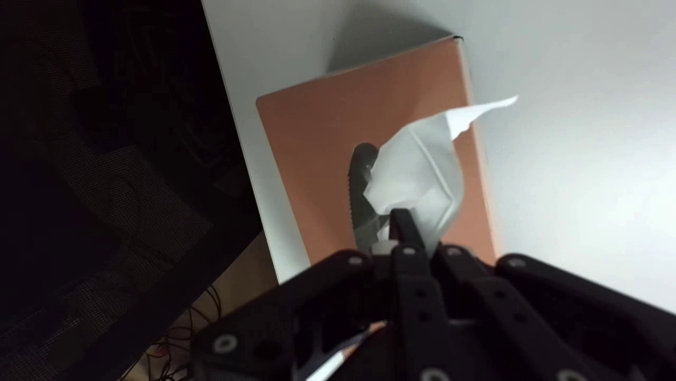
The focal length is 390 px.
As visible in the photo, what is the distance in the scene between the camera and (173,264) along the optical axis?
46.2 cm

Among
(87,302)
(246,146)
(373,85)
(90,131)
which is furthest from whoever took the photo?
(90,131)

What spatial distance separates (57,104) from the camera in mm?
448

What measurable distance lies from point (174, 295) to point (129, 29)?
323 mm

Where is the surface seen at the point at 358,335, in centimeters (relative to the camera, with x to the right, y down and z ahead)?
(0.5, 4.5, 12.1)

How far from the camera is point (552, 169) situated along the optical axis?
0.302 meters

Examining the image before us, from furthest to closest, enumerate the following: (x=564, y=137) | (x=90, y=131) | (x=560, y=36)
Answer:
(x=90, y=131)
(x=564, y=137)
(x=560, y=36)

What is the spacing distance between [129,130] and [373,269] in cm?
46.1

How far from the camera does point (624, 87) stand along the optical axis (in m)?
0.268

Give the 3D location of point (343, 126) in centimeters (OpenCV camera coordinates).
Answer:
(0.2, -3.6, 21.2)

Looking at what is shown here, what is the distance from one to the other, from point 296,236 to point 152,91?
27.2cm

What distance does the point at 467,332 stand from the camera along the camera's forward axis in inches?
3.66

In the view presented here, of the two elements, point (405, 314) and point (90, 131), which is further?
point (90, 131)

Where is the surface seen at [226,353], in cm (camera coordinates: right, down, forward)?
(-2.4, 3.4, 8.2)

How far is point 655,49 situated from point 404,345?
29.1cm

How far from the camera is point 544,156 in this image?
0.985 ft

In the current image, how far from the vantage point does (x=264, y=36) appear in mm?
337

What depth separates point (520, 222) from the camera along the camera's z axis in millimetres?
325

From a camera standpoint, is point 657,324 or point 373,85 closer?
point 657,324

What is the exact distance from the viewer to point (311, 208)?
23.8 centimetres

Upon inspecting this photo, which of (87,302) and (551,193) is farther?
(87,302)

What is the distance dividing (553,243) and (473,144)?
182mm

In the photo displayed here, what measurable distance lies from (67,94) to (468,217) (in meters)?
0.476
